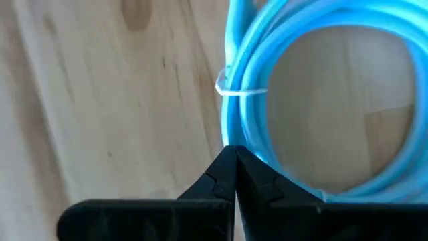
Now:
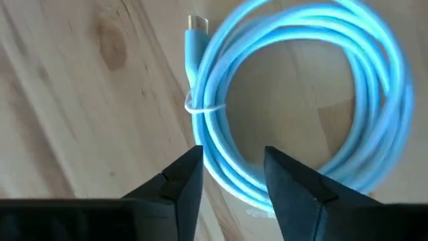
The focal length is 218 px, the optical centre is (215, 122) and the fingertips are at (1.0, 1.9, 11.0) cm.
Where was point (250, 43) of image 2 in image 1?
[305, 22]
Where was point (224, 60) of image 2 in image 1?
[274, 36]
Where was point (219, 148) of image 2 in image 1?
[249, 141]
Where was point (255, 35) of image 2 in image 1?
[314, 11]
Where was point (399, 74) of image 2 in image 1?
out of view
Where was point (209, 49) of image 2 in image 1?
[258, 21]
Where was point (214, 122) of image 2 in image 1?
[250, 109]
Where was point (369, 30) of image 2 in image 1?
out of view
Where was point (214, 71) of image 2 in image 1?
[260, 47]
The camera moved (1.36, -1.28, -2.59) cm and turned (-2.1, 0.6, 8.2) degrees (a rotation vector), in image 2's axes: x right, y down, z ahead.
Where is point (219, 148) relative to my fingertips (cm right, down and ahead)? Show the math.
Match in image 1: (249, 141)
Lens distortion: small
Corrected for the turn = (249, 141) rotated by (2.1, -0.6, -8.2) degrees = (248, 128)
Disparity in x = 248 − 219 = 29 px
Pixels from centre = 248 − 215 = 33 px
Depth = (focal length × move right − pixels from centre × move ahead) ÷ disparity = (218 × 1.36 − 33 × (-2.59)) ÷ 29 = (296.48 − (-85.47)) ÷ 29 = 381.95 ÷ 29 = 13.2 cm
Right of the camera = (x − centre x) × depth ÷ focal length = (219 − 215) × 13.2 ÷ 218 = 0.2 cm
Down from the camera = (y − centre y) × depth ÷ focal length = (148 − 122) × 13.2 ÷ 218 = 1.6 cm
From the fingertips = (right, down, depth) − fingertips = (0.2, 1.6, 13.2) − (1.0, 1.9, 11.0) = (-0.8, -0.3, 2.2) cm
Between the fingers? no
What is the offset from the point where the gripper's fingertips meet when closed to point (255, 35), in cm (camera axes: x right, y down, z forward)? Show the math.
Match in image 1: (314, 11)
Lens distortion: small
Corrected for the turn = (314, 11) rotated by (2.1, -0.6, -8.2) degrees = (296, -12)
Disparity in y = -12 − 35 = -47 px
Pixels from centre = -12 − 122 = -134 px
Depth = (focal length × move down − pixels from centre × move ahead) ÷ disparity = (218 × (-1.28) − (-134) × (-2.59)) ÷ (-47) = (-279.04 − 347.06) ÷ (-47) = -626.1 ÷ (-47) = 13.3 cm
Right of the camera = (x − centre x) × depth ÷ focal length = (255 − 215) × 13.3 ÷ 218 = 2.4 cm
Down from the camera = (y − centre y) × depth ÷ focal length = (35 − 122) × 13.3 ÷ 218 = -5.3 cm
From the fingertips = (right, down, depth) − fingertips = (2.4, -5.3, 13.3) − (1.0, 1.9, 11.0) = (1.4, -7.2, 2.3) cm
Between the fingers? no
